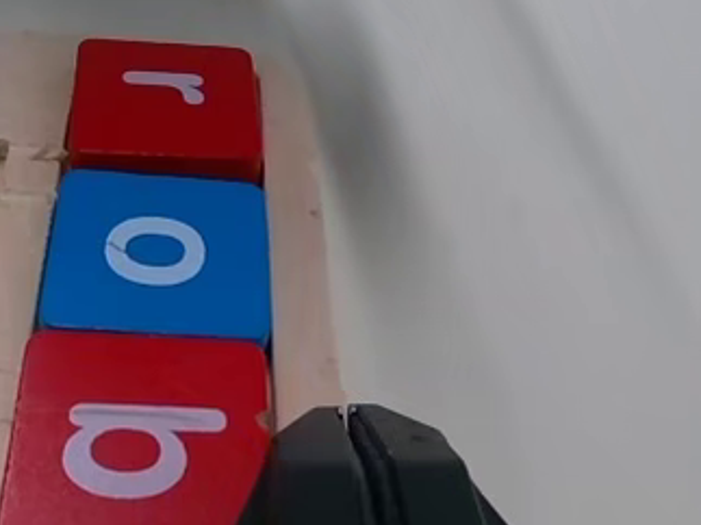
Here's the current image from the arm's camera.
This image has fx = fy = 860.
how wide the blue block at [150, 252] is, in centimeters? The true width of the blue block at [150, 252] is 3.1 cm.
the depth at the blue block at [150, 252], in centimeters? From the lens, the blue block at [150, 252] is about 12.2 cm away.
Find the depth of the red tile at [139, 437]. Give it in centimeters. From the lens, the red tile at [139, 437] is about 10.3 cm away.
